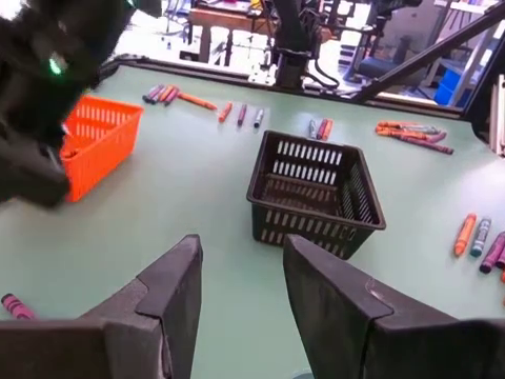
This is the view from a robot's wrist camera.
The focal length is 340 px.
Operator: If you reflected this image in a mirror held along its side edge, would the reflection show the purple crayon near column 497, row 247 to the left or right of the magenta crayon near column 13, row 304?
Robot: Left
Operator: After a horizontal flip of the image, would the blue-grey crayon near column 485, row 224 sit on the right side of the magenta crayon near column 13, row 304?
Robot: No
